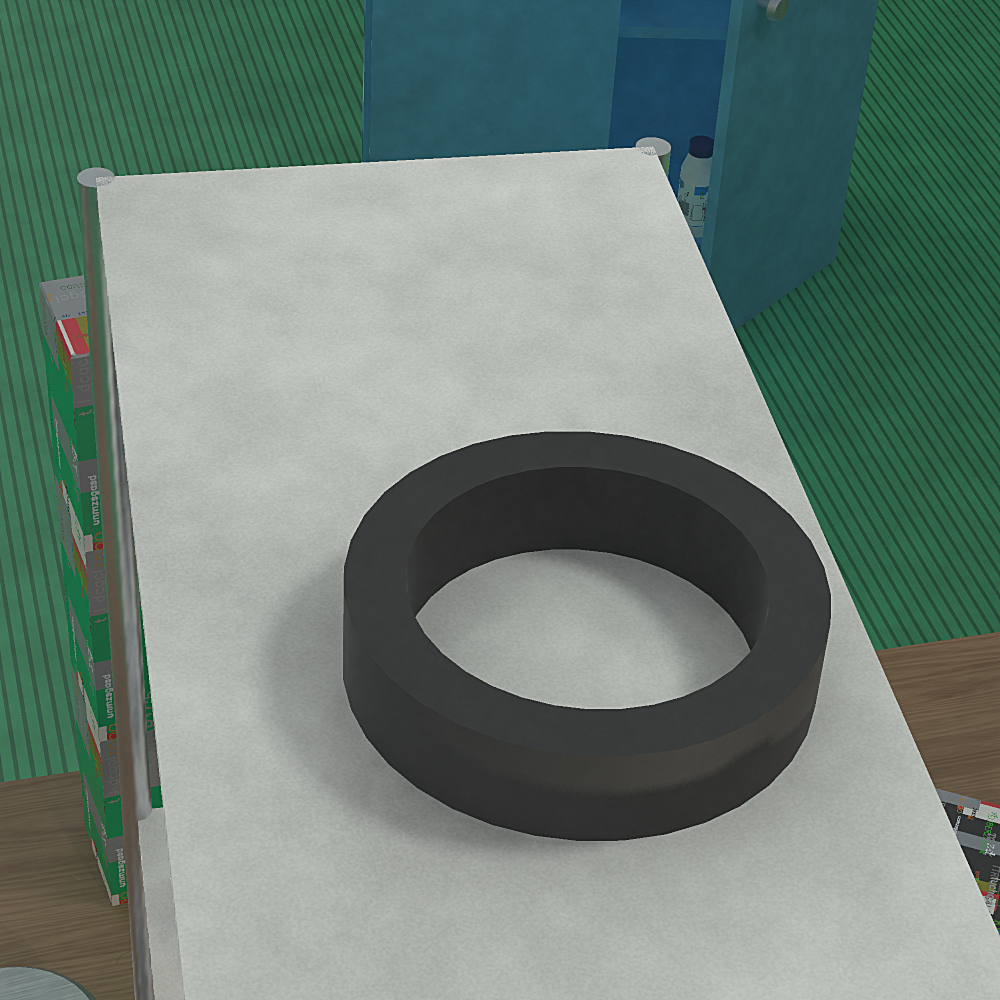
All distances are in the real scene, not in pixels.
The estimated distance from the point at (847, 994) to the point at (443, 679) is 3.9 inches.
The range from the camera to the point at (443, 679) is 19.0 inches.
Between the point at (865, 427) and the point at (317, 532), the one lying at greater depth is the point at (865, 427).
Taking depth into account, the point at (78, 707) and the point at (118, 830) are 2.3 inches apart.
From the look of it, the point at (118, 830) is 42.9 inches from the camera.
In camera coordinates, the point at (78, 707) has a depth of 43.1 inches.
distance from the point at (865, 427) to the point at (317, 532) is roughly 84.0 inches
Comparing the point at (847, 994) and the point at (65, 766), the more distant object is the point at (65, 766).
